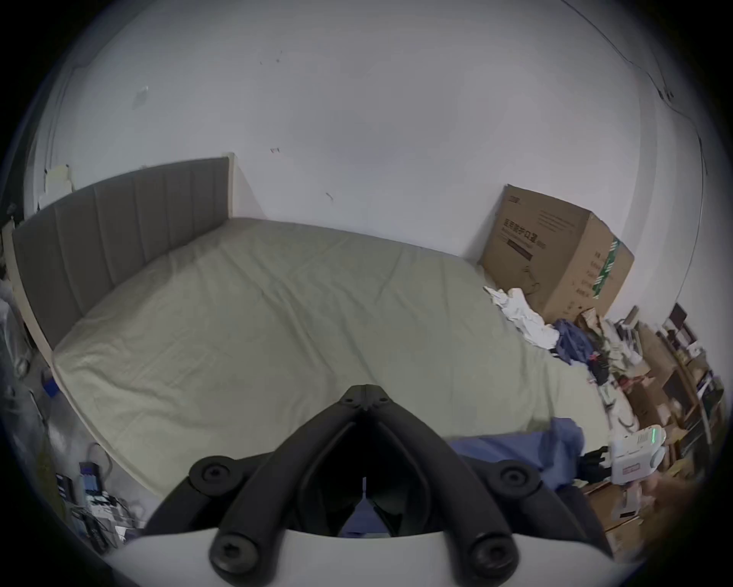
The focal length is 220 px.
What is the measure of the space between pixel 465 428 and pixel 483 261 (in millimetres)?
1053

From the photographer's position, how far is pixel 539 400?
15.24 inches

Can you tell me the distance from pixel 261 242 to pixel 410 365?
2.428 feet

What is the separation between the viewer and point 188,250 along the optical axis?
65.7 centimetres

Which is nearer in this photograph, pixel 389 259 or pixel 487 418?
pixel 487 418

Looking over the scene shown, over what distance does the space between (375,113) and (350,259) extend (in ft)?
2.444

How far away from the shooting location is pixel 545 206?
65.9 cm

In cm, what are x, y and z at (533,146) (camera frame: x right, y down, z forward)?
(93.2, -82.8, 78.3)

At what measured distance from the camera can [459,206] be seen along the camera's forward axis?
1.035 m

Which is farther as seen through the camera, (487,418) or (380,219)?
(380,219)

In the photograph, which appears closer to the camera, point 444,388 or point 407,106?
point 444,388

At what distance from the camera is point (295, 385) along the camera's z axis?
342mm

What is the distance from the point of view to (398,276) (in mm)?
770

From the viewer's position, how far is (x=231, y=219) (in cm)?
103.2

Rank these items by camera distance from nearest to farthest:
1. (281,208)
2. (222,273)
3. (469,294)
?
(222,273) < (469,294) < (281,208)

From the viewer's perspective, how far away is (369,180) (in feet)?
3.269

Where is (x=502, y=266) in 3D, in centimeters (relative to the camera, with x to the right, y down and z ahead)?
(68.2, -14.0, 94.6)

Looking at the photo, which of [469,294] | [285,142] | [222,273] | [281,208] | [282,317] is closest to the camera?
[282,317]

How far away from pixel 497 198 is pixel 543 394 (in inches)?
40.09

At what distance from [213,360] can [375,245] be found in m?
0.836

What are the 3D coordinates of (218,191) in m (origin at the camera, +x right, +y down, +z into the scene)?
(-0.765, -0.528, 0.864)

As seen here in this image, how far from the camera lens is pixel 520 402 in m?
0.380

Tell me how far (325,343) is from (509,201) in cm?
113.3
